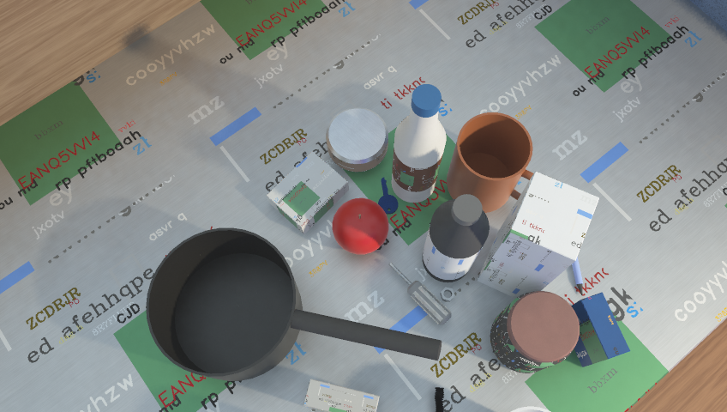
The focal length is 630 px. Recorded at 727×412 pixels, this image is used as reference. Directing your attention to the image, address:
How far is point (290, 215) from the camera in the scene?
81.4 cm

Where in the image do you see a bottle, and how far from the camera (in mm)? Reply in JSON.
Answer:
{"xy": [418, 147], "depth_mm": 703}

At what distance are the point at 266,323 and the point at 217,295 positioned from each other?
7.4 centimetres

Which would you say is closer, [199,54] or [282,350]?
[282,350]

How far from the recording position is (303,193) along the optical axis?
82.4 centimetres

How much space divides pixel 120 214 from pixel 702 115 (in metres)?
0.820

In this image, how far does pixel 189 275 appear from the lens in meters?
0.809

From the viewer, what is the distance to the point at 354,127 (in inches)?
33.47

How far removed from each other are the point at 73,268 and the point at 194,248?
18.9 centimetres

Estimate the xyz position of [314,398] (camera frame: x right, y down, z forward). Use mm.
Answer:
(-55, 214, 697)

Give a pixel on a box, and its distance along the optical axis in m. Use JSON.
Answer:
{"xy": [538, 237], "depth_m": 0.613}

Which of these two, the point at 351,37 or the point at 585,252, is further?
the point at 351,37

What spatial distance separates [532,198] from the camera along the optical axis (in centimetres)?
62.6

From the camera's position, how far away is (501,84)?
90.9 cm

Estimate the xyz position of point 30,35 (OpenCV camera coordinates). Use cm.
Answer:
(-43.2, -22.1, 81.4)

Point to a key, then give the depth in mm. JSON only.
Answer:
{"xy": [387, 200], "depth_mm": 847}

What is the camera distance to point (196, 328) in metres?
0.792

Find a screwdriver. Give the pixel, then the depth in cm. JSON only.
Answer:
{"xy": [425, 299], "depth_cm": 78.2}

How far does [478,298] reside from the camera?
0.803m

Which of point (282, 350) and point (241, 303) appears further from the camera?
point (241, 303)

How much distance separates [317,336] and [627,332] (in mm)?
388
